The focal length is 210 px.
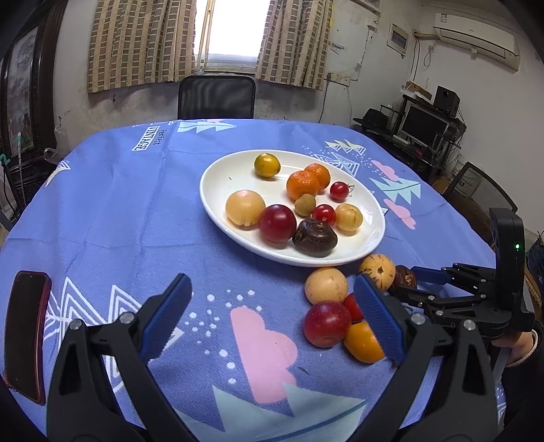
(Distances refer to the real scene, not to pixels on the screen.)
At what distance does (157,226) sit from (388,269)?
0.263 metres

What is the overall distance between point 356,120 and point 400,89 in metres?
0.544

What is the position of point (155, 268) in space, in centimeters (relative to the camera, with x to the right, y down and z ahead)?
(-11.6, 5.2, 18.1)

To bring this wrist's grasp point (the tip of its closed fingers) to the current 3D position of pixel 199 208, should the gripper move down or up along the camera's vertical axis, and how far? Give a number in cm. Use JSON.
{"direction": "up", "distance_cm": 4.4}

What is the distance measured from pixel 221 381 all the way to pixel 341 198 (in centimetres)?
28.9

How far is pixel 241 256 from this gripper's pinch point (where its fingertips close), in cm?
9.0

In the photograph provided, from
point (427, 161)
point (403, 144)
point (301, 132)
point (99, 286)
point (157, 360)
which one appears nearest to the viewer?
point (157, 360)

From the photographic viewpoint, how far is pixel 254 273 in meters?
0.201

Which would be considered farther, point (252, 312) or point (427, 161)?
point (427, 161)

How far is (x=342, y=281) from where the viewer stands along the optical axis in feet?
0.579

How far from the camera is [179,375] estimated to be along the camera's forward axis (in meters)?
0.110

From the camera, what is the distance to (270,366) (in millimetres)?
132

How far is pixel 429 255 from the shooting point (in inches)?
10.11

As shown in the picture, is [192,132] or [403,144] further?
[403,144]

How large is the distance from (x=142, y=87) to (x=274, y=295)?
1.383 metres

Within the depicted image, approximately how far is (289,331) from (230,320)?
52 mm

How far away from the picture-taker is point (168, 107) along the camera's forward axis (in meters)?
1.068

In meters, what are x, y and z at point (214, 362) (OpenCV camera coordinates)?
(-0.044, 0.112, 0.127)

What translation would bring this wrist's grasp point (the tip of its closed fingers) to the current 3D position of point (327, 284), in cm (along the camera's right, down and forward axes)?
(4.9, 2.6, 4.1)

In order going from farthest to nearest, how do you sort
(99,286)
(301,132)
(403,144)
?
(403,144), (301,132), (99,286)

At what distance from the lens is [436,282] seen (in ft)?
0.630

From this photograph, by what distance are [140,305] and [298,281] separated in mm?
155

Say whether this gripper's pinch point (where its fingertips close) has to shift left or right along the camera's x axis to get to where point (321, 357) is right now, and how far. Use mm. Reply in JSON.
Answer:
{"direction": "right", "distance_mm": 41}

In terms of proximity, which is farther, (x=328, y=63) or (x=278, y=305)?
(x=328, y=63)

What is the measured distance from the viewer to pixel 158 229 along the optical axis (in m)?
0.220

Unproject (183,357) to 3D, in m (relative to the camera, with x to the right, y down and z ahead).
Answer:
(-0.069, 0.110, 0.124)

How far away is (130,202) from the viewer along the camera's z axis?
24.2cm
